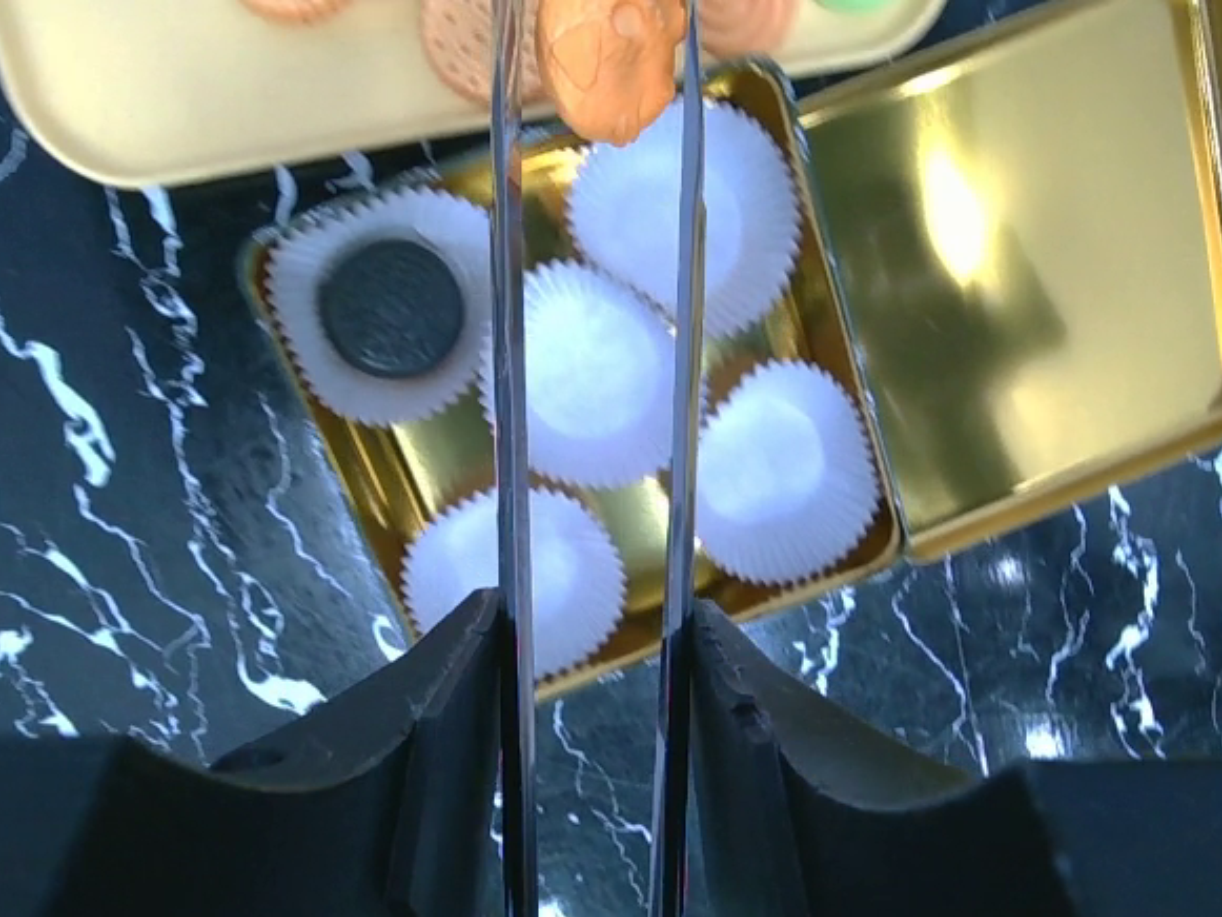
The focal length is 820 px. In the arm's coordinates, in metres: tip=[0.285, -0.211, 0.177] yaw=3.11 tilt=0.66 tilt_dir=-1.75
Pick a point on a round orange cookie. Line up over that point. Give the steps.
Round orange cookie: at (467, 62)
Going straight down, the gripper lands at: (558, 486)
Gap right in the picture ≈ -0.027 m
Gap up in the picture ≈ 0.136 m
Picture right, in the arm's axes = (cos(yaw), sin(yaw)) = (cos(3.11), sin(3.11)) = (-1.000, 0.032)
Picture up, in the arm's axes = (-sin(yaw), cos(yaw)) = (-0.032, -1.000)
Move = gap right × picture right + gap up × picture up = -0.027 × (-1.000, 0.032) + 0.136 × (-0.032, -1.000) = (0.023, -0.137) m
Target = tip + move = (0.285, -0.211) + (0.023, -0.137) = (0.308, -0.348) m
Distance to move = √(0.023² + (-0.137)²) = 0.139 m
Lined up before moving (within 0.02 m)? 0.139 ≥ 0.02, so no
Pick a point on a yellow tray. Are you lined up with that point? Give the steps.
Yellow tray: at (146, 93)
Going straight down, the gripper lands at: (558, 486)
Gap right in the picture ≈ -0.132 m
Gap up in the picture ≈ 0.126 m
Picture right, in the arm's axes = (cos(yaw), sin(yaw)) = (cos(3.11), sin(3.11)) = (-1.000, 0.032)
Picture up, in the arm's axes = (-sin(yaw), cos(yaw)) = (-0.032, -1.000)
Move = gap right × picture right + gap up × picture up = -0.132 × (-1.000, 0.032) + 0.126 × (-0.032, -1.000) = (0.128, -0.130) m
Target = tip + move = (0.285, -0.211) + (0.128, -0.130) = (0.413, -0.341) m
Distance to move = √(0.128² + (-0.130)²) = 0.182 m
Lined up (within 0.02 m)? 0.182 ≥ 0.02, so no
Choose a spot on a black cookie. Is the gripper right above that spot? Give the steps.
Black cookie: at (388, 303)
Going straight down, the gripper lands at: (558, 486)
Gap right in the picture ≈ -0.055 m
Gap up in the picture ≈ 0.059 m
Picture right, in the arm's axes = (cos(yaw), sin(yaw)) = (cos(3.11), sin(3.11)) = (-1.000, 0.032)
Picture up, in the arm's axes = (-sin(yaw), cos(yaw)) = (-0.032, -1.000)
Move = gap right × picture right + gap up × picture up = -0.055 × (-1.000, 0.032) + 0.059 × (-0.032, -1.000) = (0.053, -0.061) m
Target = tip + move = (0.285, -0.211) + (0.053, -0.061) = (0.338, -0.272) m
Distance to move = √(0.053² + (-0.061)²) = 0.081 m
Lined up (within 0.02 m)? 0.081 ≥ 0.02, so no
